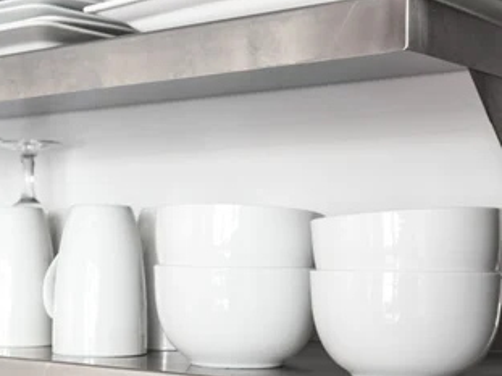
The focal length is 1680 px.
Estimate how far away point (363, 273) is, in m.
1.203
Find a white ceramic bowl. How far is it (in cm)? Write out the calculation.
Pixel: (234, 236)
Endpoints: (157, 233), (310, 238)
Apparent size = √((310 - 157)² + (238 - 233)²) = 153 px
True size ≈ 11.7 cm
Depth = focal length · true size / apparent size = 1680 · 11.7 / 153 = 128.5 cm
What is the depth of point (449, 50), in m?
1.172
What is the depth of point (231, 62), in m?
1.232
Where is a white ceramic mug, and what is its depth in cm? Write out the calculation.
Pixel: (97, 284)
Endpoints: (97, 355), (99, 205)
Apparent size = √((99 - 97)² + (355 - 205)²) = 150 px
True size ≈ 12.5 cm
Depth = focal length · true size / apparent size = 1680 · 12.5 / 150 = 140.0 cm
